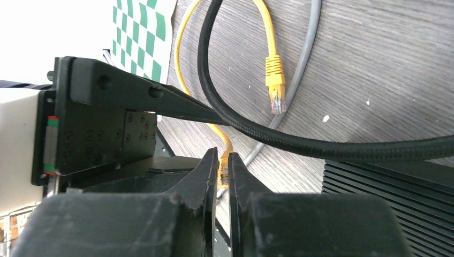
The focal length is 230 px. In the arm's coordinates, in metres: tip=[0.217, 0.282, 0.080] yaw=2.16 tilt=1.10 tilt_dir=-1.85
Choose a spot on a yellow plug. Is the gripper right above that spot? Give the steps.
Yellow plug: pixel (274, 80)
Going straight down, the gripper lands at: (289, 143)
Offset right in the image ≈ -0.003 m
Offset up in the image ≈ 0.051 m
Image right, in the arm's axes = (cos(yaw), sin(yaw)) = (cos(2.16), sin(2.16)) = (-0.556, 0.831)
Image up, in the arm's axes = (-sin(yaw), cos(yaw)) = (-0.831, -0.556)
Move = offset right × image right + offset up × image up = -0.003 × (-0.556, 0.831) + 0.051 × (-0.831, -0.556) = (-0.041, -0.031) m
New position = tip + move = (0.217, 0.282) + (-0.041, -0.031) = (0.176, 0.251) m
Distance to move = √((-0.041)² + (-0.031)²) = 0.051 m
Lined up (within 0.02 m)? 0.051 ≥ 0.02, so no
